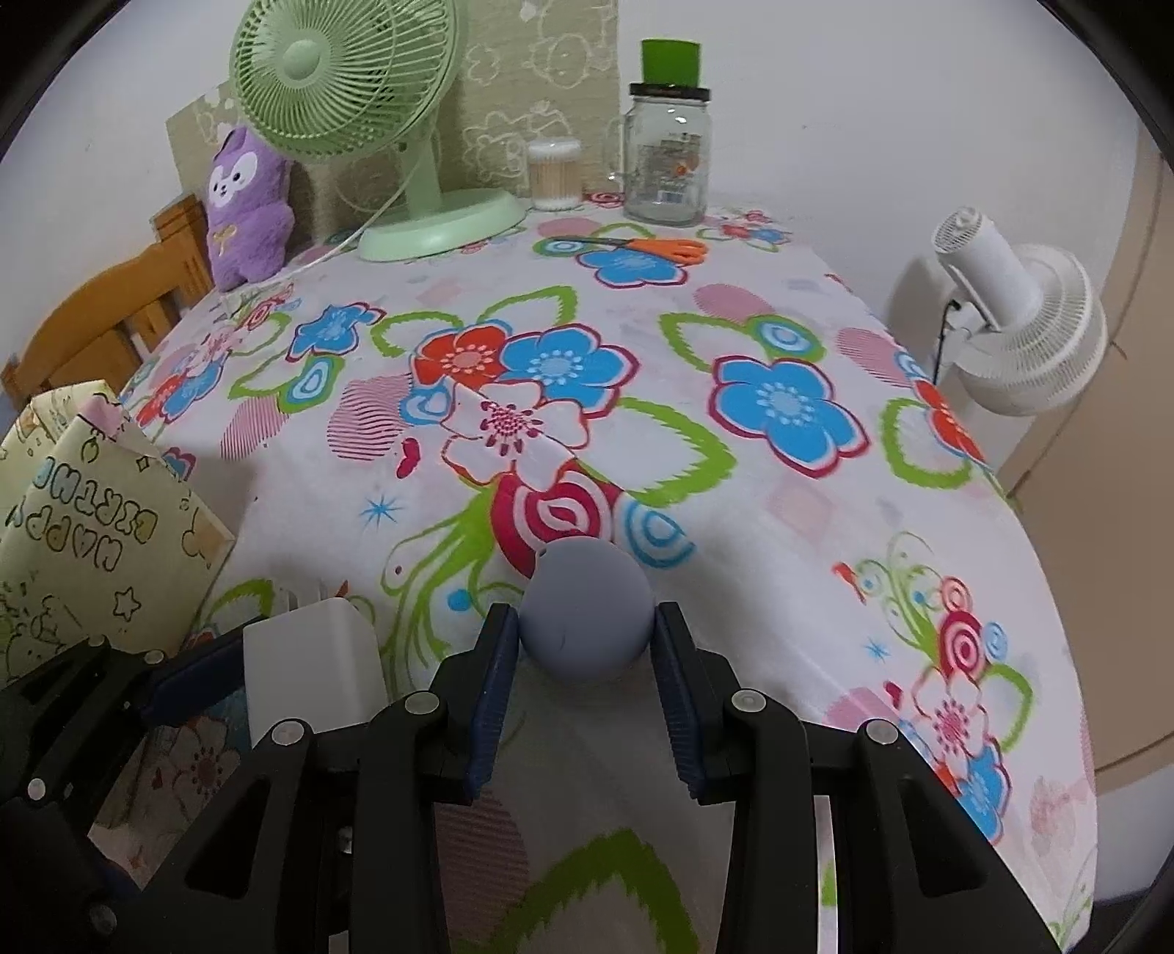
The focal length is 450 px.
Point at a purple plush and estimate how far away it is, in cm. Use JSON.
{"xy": [250, 216], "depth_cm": 31.6}
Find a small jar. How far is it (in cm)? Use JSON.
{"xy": [666, 124], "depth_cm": 27.9}
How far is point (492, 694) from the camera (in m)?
0.085
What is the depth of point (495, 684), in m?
0.090
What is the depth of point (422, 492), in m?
0.170
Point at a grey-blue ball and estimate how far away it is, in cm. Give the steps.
Pixel: (585, 614)
Opposite edges: (561, 679), (615, 546)
Size in the image = √((615 - 561)² + (679 - 546)²) = 144 px
Physical size ≈ 3.9 cm
Depth = focal length × physical size / size in the image = 450 × 3.9 / 144 = 12.2 cm
